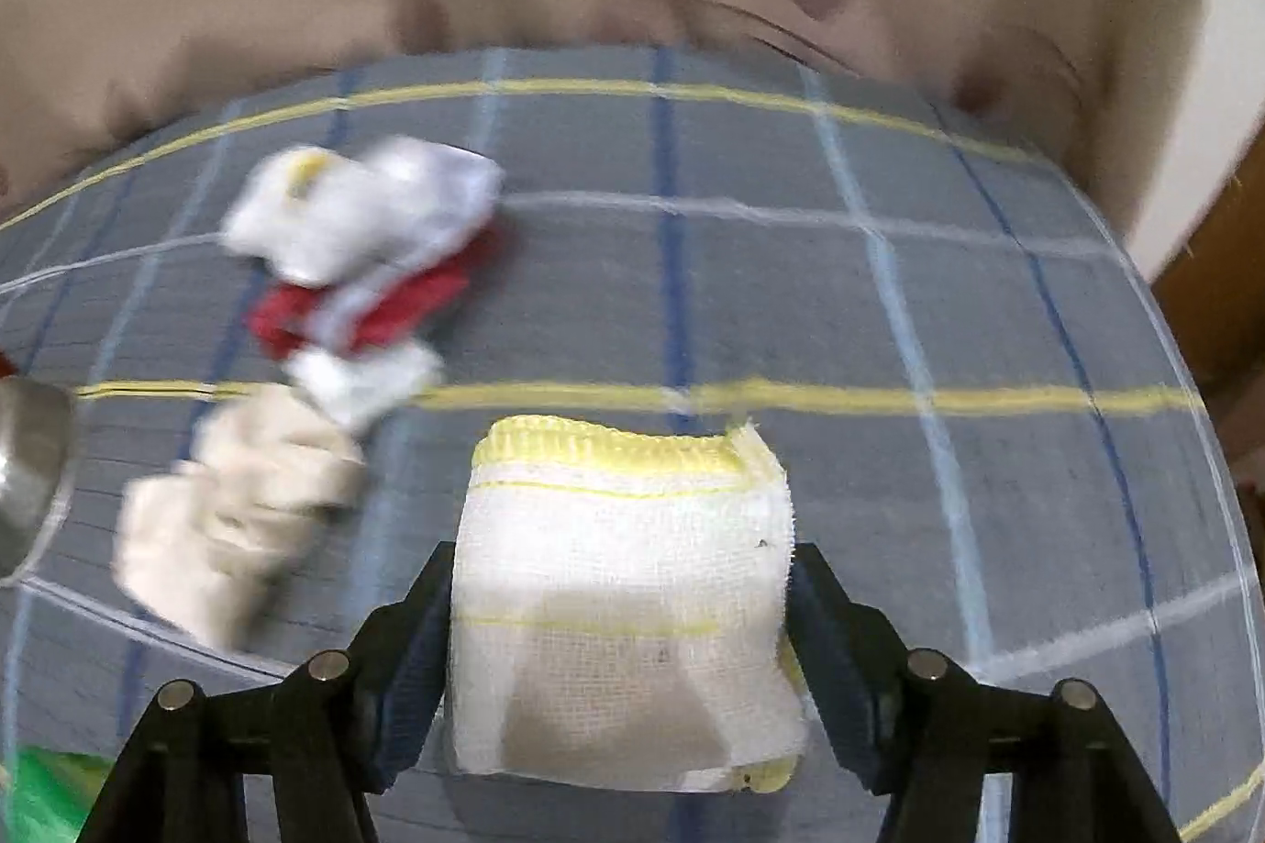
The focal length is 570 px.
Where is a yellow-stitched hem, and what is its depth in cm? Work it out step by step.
Pixel: (599, 450)
Endpoints: (483, 439), (738, 452)
Apparent span = √((738 - 483)² + (452 - 439)²) = 255 px
Actual span ≈ 4.8 cm
Distance from the camera = focal length · actual span / apparent span = 570 · 4.8 / 255 = 10.7 cm
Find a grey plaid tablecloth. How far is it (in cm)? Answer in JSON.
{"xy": [812, 298], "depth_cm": 23.2}
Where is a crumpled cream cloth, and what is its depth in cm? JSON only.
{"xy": [235, 516], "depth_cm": 14.5}
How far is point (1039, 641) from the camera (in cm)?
15.1
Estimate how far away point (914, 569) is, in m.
0.171
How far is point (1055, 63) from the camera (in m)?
0.291
